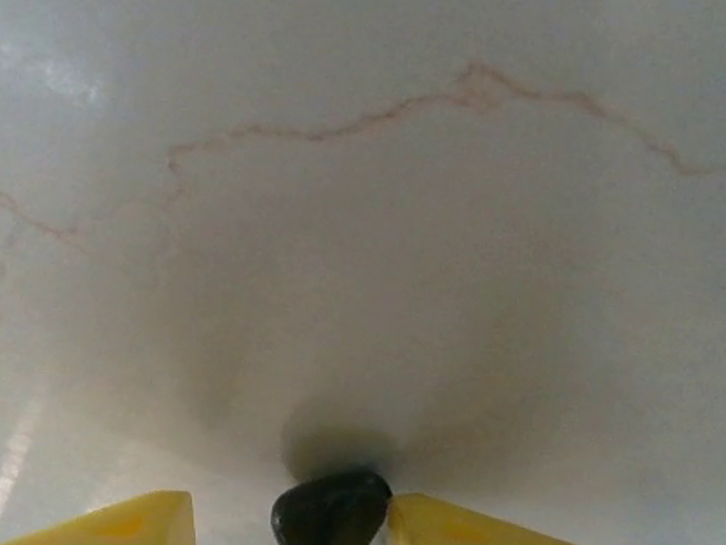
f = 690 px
* **true distance the spot at pixel (442, 34) to the spot at pixel (295, 262):** 1.1 inches
* **depth of the spot at pixel (295, 262):** 2.9 inches
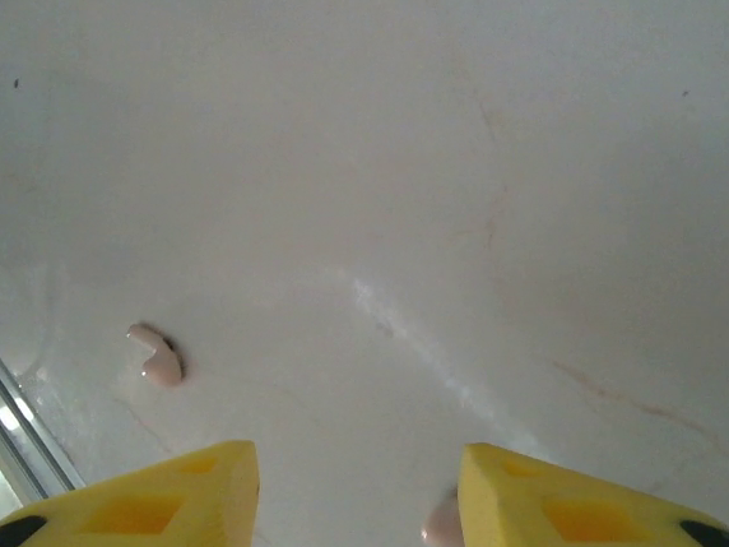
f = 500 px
* **true distance the spot at pixel (348, 91) to the spot at pixel (55, 467):** 10.3 inches
* **depth of the spot at pixel (55, 467):** 10.5 inches
